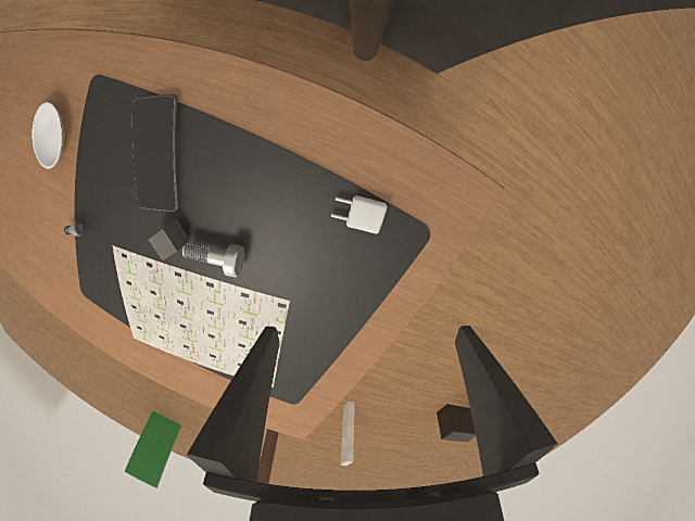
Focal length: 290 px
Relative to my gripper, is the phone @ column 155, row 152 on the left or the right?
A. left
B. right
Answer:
A
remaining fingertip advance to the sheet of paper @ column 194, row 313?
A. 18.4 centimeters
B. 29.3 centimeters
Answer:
A
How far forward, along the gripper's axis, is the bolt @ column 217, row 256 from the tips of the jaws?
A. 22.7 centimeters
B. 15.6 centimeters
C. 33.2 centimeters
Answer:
B
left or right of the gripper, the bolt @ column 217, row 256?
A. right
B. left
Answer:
B
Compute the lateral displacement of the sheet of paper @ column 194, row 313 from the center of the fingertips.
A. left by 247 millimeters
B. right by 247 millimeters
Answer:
A
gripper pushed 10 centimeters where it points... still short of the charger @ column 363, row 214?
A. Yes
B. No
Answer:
A
